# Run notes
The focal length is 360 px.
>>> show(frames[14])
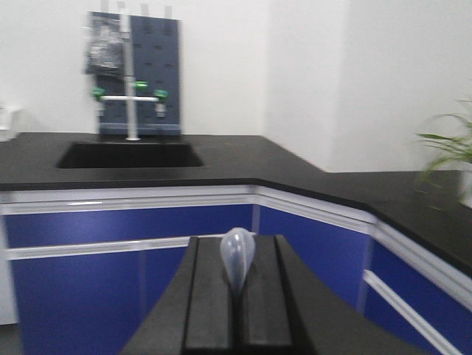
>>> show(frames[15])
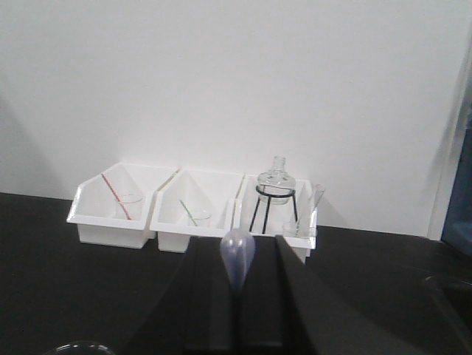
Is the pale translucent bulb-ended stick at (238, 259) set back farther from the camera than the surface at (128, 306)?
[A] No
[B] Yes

A

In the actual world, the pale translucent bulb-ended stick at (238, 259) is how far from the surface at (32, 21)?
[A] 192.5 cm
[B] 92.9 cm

B

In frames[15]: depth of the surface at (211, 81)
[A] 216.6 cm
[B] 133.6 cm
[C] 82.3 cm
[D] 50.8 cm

C

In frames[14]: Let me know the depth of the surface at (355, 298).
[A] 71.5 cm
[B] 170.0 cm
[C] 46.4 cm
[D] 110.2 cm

D

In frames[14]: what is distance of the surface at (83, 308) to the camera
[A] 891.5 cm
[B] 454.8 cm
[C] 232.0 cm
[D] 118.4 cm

D

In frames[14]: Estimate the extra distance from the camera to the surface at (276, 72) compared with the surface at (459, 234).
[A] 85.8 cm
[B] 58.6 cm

A

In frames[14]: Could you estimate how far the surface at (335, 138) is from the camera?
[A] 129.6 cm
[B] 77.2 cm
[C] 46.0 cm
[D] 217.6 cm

A

